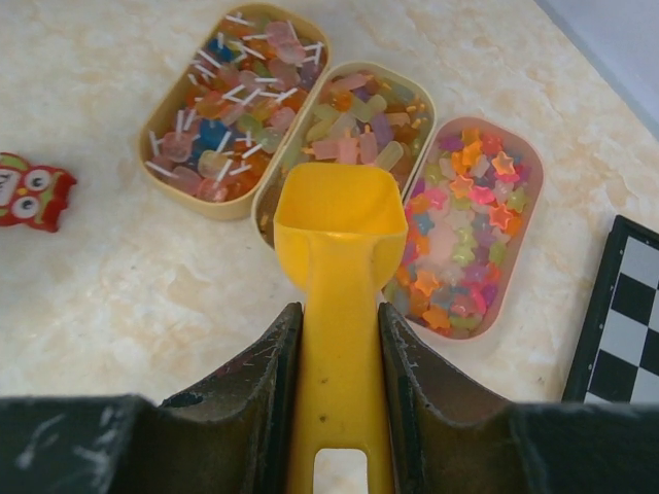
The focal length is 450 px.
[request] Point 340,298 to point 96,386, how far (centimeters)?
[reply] 27.4 cm.
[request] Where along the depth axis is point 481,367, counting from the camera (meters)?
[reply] 0.354 m.
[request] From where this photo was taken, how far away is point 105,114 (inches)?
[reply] 15.5 in.
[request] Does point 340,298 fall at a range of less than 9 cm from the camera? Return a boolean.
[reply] False
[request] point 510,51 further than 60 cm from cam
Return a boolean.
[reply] False
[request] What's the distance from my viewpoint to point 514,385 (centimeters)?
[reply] 35.1 cm.
